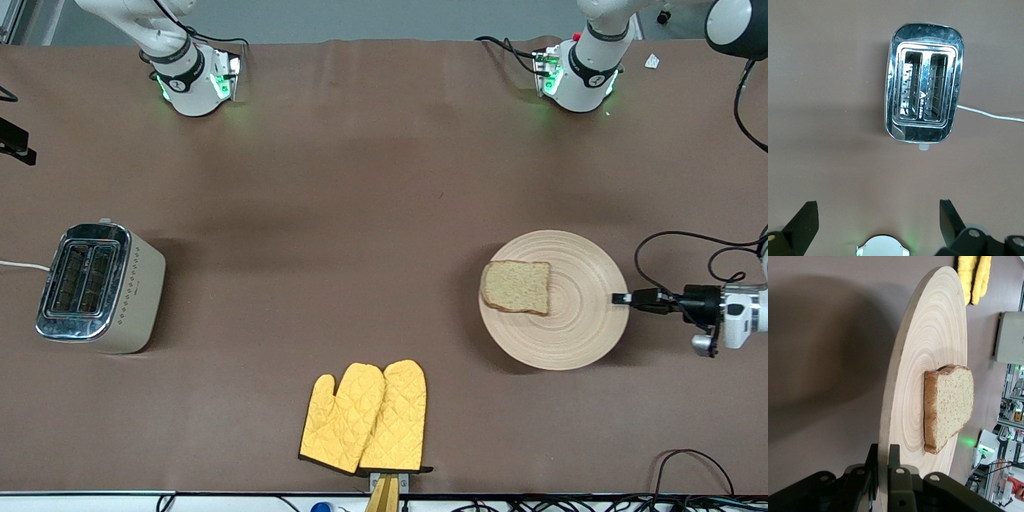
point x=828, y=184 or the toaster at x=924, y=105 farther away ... point x=828, y=184
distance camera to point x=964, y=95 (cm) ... 61.6
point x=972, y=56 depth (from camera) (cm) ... 59.0
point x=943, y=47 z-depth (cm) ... 41.3
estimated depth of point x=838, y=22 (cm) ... 56.5
